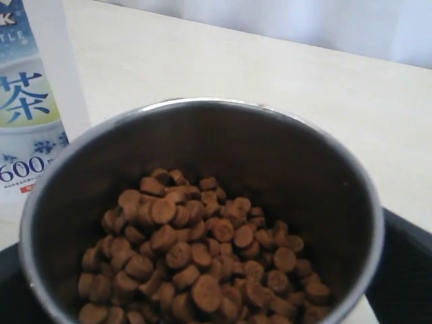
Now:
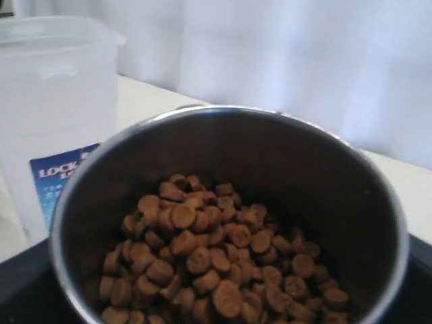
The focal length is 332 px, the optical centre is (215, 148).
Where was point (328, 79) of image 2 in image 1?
out of view
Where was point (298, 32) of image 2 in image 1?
out of view
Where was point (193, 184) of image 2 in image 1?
moved
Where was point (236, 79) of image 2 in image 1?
out of view
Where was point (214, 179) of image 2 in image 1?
moved
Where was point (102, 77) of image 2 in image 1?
out of view
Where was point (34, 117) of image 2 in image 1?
out of view
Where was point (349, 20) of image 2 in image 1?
out of view
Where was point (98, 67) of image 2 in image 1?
out of view
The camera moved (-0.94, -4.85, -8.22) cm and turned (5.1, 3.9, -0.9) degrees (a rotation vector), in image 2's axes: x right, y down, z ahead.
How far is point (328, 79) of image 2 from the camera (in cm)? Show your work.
Match in image 1: out of view, so can't triangulate
Depth ≈ 43.0 cm
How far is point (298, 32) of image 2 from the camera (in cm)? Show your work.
Match in image 1: out of view, so can't triangulate
Depth ≈ 42.5 cm
